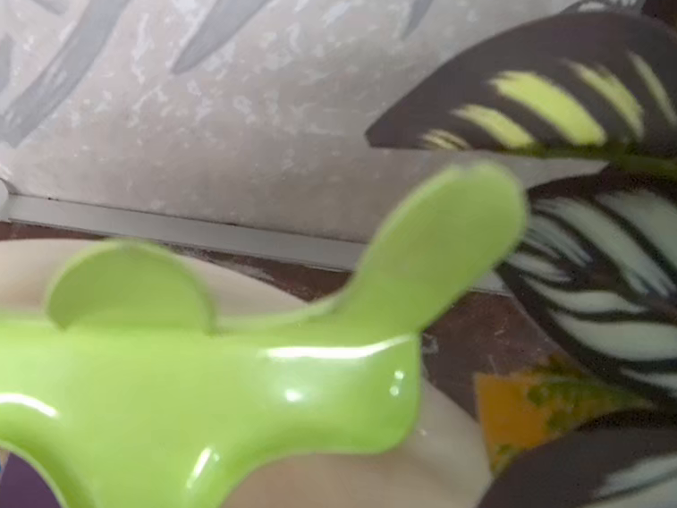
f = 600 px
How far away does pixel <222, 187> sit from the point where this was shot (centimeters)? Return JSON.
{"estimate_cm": 38.7}
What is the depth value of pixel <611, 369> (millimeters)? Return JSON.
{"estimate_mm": 126}
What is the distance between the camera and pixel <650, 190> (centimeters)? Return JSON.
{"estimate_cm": 15.7}
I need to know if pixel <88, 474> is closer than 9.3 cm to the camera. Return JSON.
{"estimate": true}
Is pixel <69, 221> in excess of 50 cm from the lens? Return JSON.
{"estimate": false}
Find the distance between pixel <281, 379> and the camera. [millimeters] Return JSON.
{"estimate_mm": 80}
